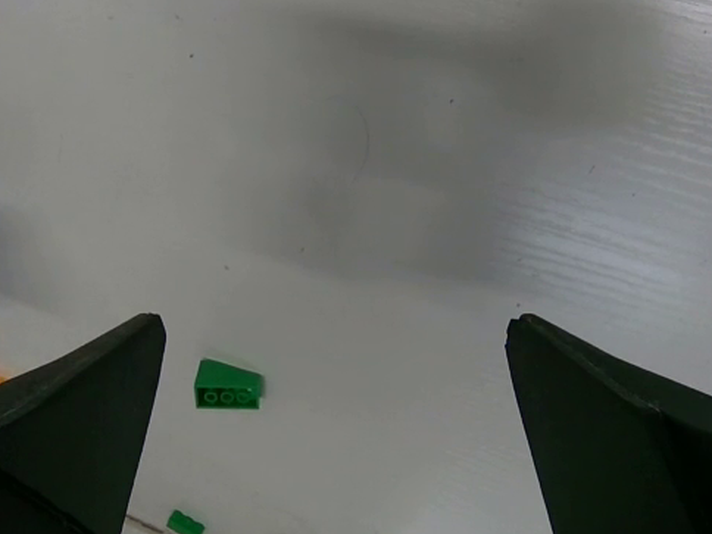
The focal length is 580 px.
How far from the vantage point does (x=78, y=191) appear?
0.894ft

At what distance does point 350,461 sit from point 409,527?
0.051 m

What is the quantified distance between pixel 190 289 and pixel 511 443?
0.543 ft

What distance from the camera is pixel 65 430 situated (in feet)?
0.315

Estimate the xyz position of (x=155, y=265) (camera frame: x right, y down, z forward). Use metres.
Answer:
(-0.098, -0.001, 0.280)

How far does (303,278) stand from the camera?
0.255 meters

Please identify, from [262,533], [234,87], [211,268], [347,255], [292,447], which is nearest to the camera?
[234,87]

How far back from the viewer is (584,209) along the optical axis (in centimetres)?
20.1

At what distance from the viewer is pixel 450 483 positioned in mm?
289

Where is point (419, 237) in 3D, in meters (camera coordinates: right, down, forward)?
(0.025, -0.012, 0.227)

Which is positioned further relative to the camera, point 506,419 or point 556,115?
point 506,419

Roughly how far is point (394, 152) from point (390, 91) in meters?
0.022

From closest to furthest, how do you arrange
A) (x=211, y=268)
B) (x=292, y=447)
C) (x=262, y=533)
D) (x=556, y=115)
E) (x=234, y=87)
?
(x=556, y=115) → (x=234, y=87) → (x=211, y=268) → (x=292, y=447) → (x=262, y=533)

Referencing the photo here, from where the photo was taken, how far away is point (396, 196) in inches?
8.72

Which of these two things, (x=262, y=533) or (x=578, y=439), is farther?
(x=262, y=533)

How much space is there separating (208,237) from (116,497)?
156 millimetres

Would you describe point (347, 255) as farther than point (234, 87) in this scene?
Yes

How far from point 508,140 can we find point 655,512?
0.139 meters

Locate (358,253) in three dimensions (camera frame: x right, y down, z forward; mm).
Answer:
(1, -6, 240)

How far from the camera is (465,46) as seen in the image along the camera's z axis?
0.613 feet

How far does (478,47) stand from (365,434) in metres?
0.190

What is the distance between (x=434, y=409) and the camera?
0.269 meters

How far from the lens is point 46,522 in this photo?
0.298 feet
